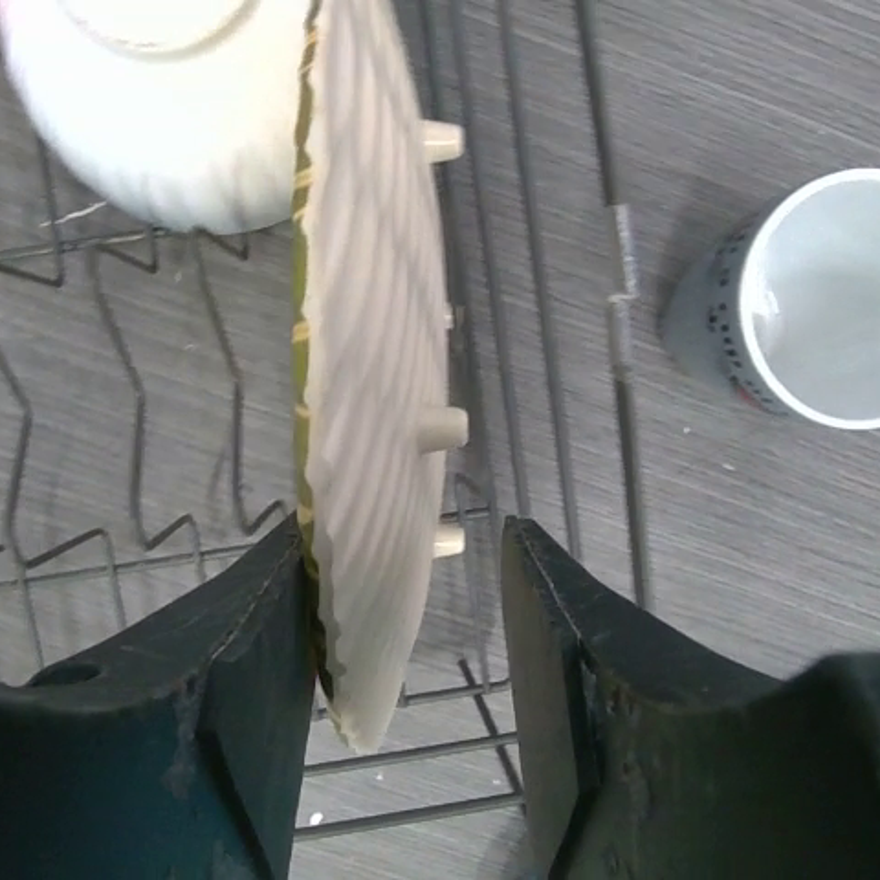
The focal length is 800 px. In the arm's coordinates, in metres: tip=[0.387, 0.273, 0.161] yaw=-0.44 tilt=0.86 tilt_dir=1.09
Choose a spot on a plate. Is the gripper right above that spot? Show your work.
Plate: pixel (380, 426)
Going straight down, the gripper lands at: (409, 532)
Error right in the picture ≈ -0.005 m
Error up in the picture ≈ 0.020 m
Picture right, in the arm's axes = (cos(yaw), sin(yaw)) = (cos(-0.44), sin(-0.44)) = (0.905, -0.426)
Picture up, in the arm's axes = (-sin(yaw), cos(yaw)) = (0.426, 0.905)
Move = error right * picture right + error up * picture up = -0.005 * (0.905, -0.426) + 0.020 * (0.426, 0.905) = (0.004, 0.020) m
Target = tip + move = (0.387, 0.273) + (0.004, 0.020) = (0.391, 0.293) m
Length of the move = sqrt(0.004^2 + 0.020^2) = 0.02040 m
Lined up (within 0.02 m)? 0.02040 >= 0.02, so no
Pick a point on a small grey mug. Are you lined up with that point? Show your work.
Small grey mug: pixel (829, 310)
Going straight down, the gripper lands at: (409, 532)
Error right in the picture ≈ 0.141 m
Error up in the picture ≈ 0.058 m
Picture right, in the arm's axes = (cos(yaw), sin(yaw)) = (cos(-0.44), sin(-0.44)) = (0.905, -0.426)
Picture up, in the arm's axes = (-sin(yaw), cos(yaw)) = (0.426, 0.905)
Move = error right * picture right + error up * picture up = 0.141 * (0.905, -0.426) + 0.058 * (0.426, 0.905) = (0.152, -0.008) m
Target = tip + move = (0.387, 0.273) + (0.152, -0.008) = (0.539, 0.265) m
Length of the move = sqrt(0.152^2 + (-0.008)^2) = 0.152 m
Lined up (within 0.02 m)? 0.152 >= 0.02, so no
